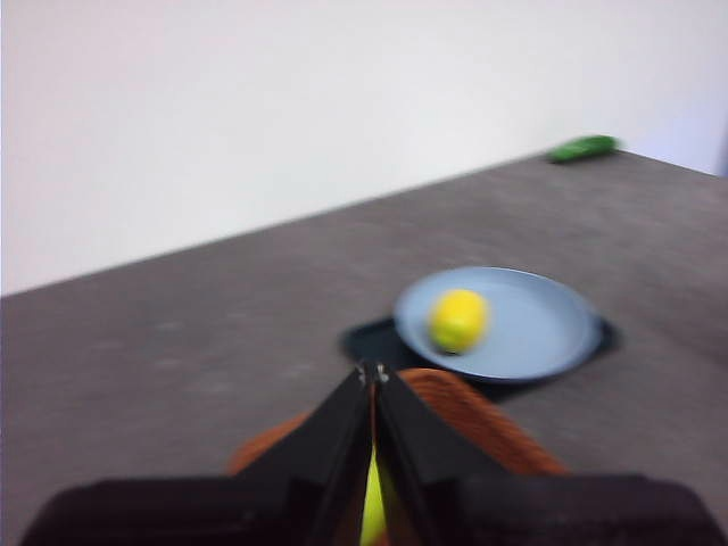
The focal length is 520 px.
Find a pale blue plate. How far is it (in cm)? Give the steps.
Location: (544, 327)
Endpoints: (396, 324), (598, 324)
Size in the image = 598 - 396 = 202 px
Physical size ~ 23.1 cm
Distance = focal length * physical size / size in the image = 520 * 23.1 / 202 = 59.5 cm
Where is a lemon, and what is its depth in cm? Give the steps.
Location: (461, 312)
Endpoints: (437, 346), (479, 295)
Size in the image = sqrt((479 - 437)**2 + (346 - 295)**2) = 66 px
Physical size ~ 7.1 cm
Distance = focal length * physical size / size in the image = 520 * 7.1 / 66 = 55.9 cm
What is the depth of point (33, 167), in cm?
66.2
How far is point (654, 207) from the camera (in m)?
0.861
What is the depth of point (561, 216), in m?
0.845
